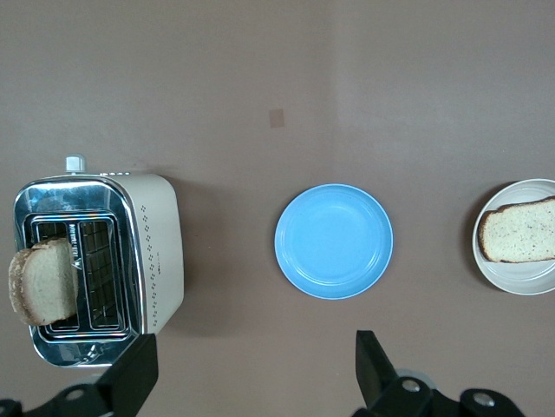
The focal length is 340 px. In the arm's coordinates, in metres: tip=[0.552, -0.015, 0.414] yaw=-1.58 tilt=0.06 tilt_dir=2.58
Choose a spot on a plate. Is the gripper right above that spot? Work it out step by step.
Plate: pixel (334, 232)
Where the gripper would land: (282, 215)
Offset right in the picture: about 0.087 m
Offset up in the picture: about -0.033 m
Picture right, in the arm's axes = (cos(yaw), sin(yaw)) = (cos(-1.58), sin(-1.58)) = (-0.009, -1.000)
Picture up, in the arm's axes = (-sin(yaw), cos(yaw)) = (1.000, -0.009)
Move = offset right * picture right + offset up * picture up = 0.087 * (-0.009, -1.000) + (-0.033) * (1.000, -0.009) = (-0.034, -0.087) m
Target = tip + move = (0.552, -0.015) + (-0.034, -0.087) = (0.518, -0.102) m
Length of the move = sqrt((-0.034)^2 + (-0.087)^2) = 0.093 m
Lined up (within 0.02 m)? 0.093 >= 0.02, so no
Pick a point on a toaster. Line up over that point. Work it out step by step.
Toaster: pixel (116, 217)
Where the gripper would land: (282, 215)
Offset right in the picture: about -0.196 m
Offset up in the picture: about 0.025 m
Picture right, in the arm's axes = (cos(yaw), sin(yaw)) = (cos(-1.58), sin(-1.58)) = (-0.009, -1.000)
Picture up, in the arm's axes = (-sin(yaw), cos(yaw)) = (1.000, -0.009)
Move = offset right * picture right + offset up * picture up = -0.196 * (-0.009, -1.000) + 0.025 * (1.000, -0.009) = (0.027, 0.196) m
Target = tip + move = (0.552, -0.015) + (0.027, 0.196) = (0.579, 0.181) m
Length of the move = sqrt(0.027^2 + 0.196^2) = 0.198 m
Lined up before moving (within 0.02 m)? 0.198 >= 0.02, so no
